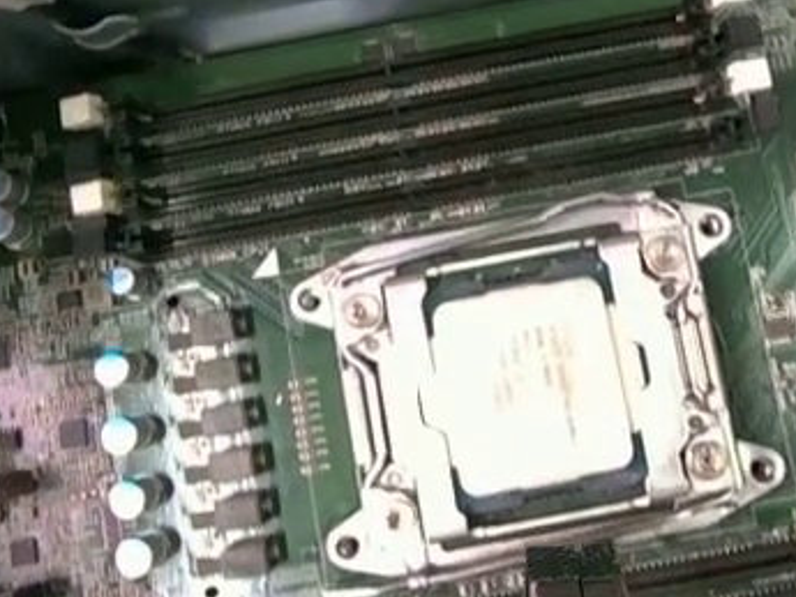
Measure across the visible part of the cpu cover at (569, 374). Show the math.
Actual size ≈ 8.3 cm
Endpoints: (350, 420), (714, 345)
Size in pixels = sqrt((714 - 350)^2 + (420 - 345)^2) = 372 px
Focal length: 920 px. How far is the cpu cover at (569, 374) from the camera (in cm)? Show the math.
Distance = focal length * actual size / size in pixels = 920 * 8.3 / 372 = 20.5 cm
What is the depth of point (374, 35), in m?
0.220
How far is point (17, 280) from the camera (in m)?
0.214
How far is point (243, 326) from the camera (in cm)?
21.1
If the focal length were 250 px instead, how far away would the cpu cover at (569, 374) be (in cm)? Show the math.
Distance = focal length * actual size / size in pixels = 250 * 8.3 / 372 = 5.6 cm
